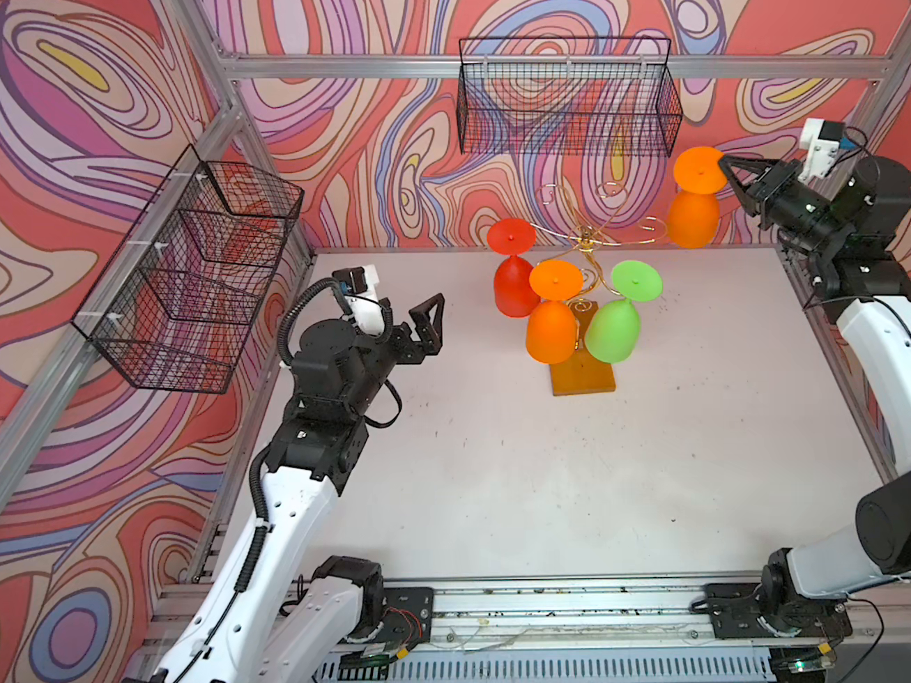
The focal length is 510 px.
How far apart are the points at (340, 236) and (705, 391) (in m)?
0.907
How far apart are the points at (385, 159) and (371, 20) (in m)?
0.281
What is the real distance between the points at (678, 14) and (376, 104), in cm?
58.5
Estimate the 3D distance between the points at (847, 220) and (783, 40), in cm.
53.8
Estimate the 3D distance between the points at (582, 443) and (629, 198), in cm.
57.6
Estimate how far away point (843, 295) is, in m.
0.553
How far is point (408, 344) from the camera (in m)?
0.645
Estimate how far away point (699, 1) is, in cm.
88.3
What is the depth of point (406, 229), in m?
1.234
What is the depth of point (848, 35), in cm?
92.2
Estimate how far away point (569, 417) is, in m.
0.965
